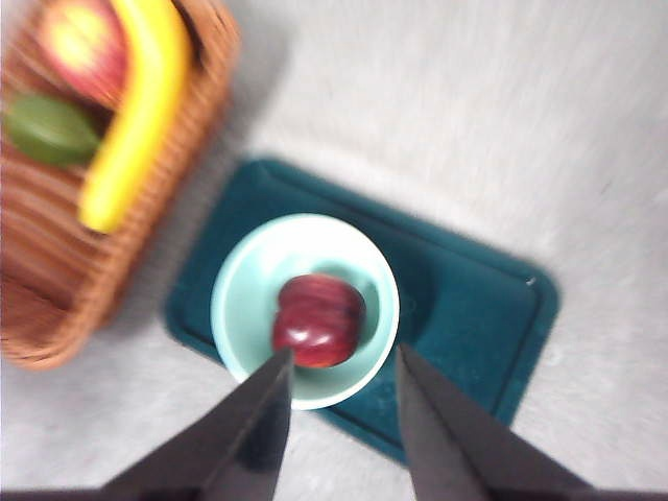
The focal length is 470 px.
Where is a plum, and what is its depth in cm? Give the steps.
Pixel: (318, 320)
Edges: (310, 368), (326, 274)
Size in the image = sqrt((326 - 310)^2 + (368 - 274)^2) = 95 px
Physical size: about 6.2 cm
Distance = focal length * physical size / size in the image = 470 * 6.2 / 95 = 30.7 cm
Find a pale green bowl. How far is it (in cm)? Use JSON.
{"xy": [242, 283], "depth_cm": 32.8}
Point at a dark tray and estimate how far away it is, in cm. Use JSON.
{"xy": [471, 313], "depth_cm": 33.3}
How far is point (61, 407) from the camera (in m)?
0.374
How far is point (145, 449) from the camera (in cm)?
35.6
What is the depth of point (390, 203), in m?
0.364
